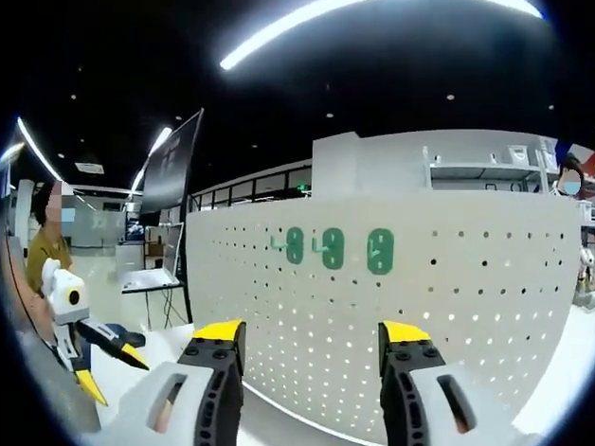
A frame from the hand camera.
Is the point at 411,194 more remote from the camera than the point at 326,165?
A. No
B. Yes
A.
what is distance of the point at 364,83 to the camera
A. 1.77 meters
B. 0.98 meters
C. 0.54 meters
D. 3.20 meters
A.
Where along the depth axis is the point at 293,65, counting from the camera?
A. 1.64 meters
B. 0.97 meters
A.
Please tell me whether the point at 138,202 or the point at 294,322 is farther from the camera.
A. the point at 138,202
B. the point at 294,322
A.
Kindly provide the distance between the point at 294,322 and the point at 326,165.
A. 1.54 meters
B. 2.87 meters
B.
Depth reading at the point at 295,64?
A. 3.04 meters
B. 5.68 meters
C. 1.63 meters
C.
